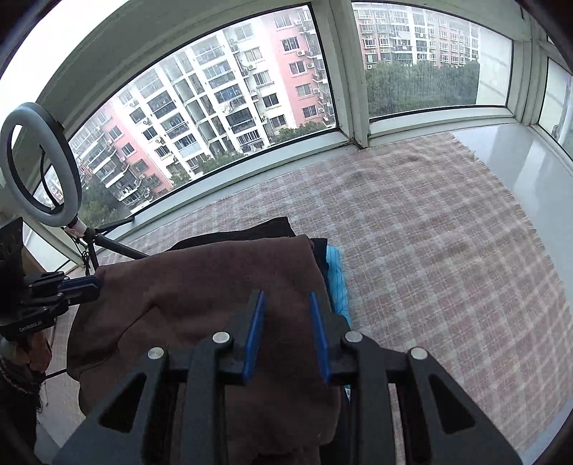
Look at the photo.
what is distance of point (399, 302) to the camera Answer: About 23.4 cm.
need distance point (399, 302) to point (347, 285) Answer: 7.1 cm
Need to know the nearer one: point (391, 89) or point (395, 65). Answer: Point (395, 65) is the nearer one.
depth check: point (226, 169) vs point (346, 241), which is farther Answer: Point (226, 169) is more distant.
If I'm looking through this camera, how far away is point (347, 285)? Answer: Approximately 26.8 cm.
